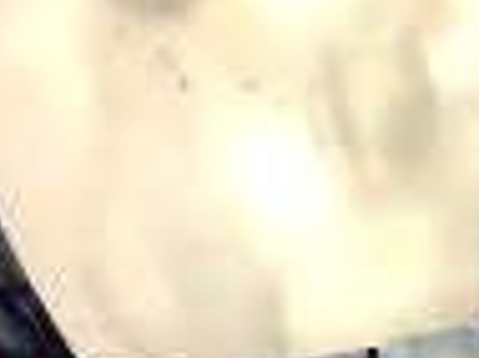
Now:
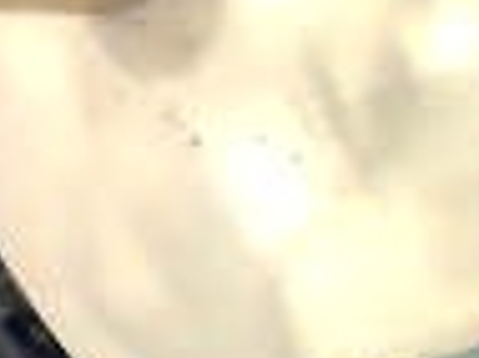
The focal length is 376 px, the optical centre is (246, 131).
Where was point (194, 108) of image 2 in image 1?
[188, 54]
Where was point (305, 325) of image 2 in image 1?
[282, 287]
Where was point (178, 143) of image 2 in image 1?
[171, 86]
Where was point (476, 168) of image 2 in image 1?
[463, 135]
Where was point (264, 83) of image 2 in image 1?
[261, 34]
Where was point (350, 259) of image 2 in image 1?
[332, 220]
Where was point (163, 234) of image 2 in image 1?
[151, 181]
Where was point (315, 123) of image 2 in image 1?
[306, 77]
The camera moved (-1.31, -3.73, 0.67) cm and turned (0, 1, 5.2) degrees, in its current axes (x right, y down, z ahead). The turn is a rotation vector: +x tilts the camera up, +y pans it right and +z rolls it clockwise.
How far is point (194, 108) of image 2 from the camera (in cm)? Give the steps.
Match in image 1: (188, 54)
Lens distortion: small
With the camera's turn undone = (188, 54) rotated by (0, -1, -5.2) degrees = (175, 60)
Parallax in y = 60 − 108 = -48 px
Pixels from centre = 60 − 131 = -71 px
Depth = (focal length × move down − pixels from centre × move ahead) / parallax = (376 × (-3.73) − (-71) × 0.67) / (-48) = (-1402.48 − (-47.57)) / (-48) = -1354.91 / (-48) = 28.2 cm
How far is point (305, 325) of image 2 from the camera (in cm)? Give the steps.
Match in image 1: (282, 287)
Lens distortion: too large to triangulate
Depth by eye ≈ 30.4 cm
